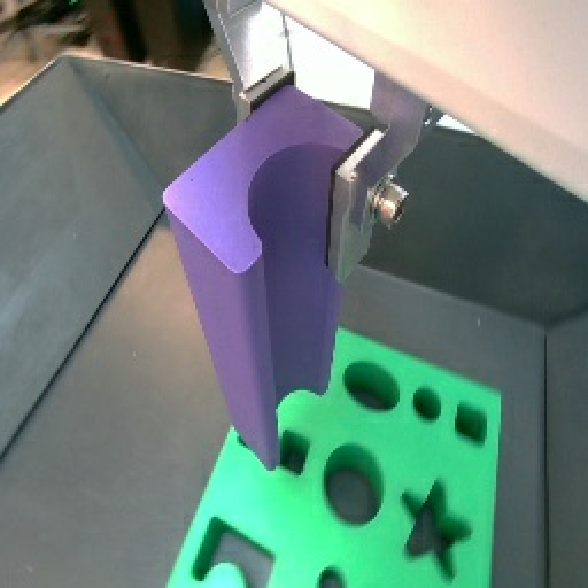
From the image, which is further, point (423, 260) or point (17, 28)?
point (17, 28)

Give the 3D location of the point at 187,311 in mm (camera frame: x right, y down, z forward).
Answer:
(-131, 17, 470)

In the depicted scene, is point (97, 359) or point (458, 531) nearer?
point (458, 531)

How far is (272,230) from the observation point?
0.455 feet

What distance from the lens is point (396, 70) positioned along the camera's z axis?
0.07m

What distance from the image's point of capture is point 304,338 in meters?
0.19

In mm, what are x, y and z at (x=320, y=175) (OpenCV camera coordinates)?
(11, -30, 121)

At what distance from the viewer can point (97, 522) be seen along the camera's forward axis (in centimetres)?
35.8

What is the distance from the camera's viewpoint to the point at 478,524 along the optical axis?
28.8 centimetres

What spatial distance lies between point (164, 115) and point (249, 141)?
438 millimetres

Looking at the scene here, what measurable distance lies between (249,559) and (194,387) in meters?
0.15

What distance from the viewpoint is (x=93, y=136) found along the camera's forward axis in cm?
51.2

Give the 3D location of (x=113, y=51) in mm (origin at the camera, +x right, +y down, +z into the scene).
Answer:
(-980, -1026, 2003)

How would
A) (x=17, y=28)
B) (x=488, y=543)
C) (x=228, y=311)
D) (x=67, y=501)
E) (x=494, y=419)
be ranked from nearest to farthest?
(x=228, y=311) → (x=488, y=543) → (x=494, y=419) → (x=67, y=501) → (x=17, y=28)

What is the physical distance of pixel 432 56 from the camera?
0.220 feet

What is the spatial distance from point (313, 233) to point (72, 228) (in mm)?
449

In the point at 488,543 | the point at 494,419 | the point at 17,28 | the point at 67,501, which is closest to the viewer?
the point at 488,543

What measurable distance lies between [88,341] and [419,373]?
0.40 meters

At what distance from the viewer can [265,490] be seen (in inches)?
12.31

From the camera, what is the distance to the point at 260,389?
14.2cm

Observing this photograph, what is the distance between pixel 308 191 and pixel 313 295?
4.6 centimetres

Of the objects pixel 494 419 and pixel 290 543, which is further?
pixel 494 419

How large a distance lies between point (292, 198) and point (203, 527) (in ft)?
0.84
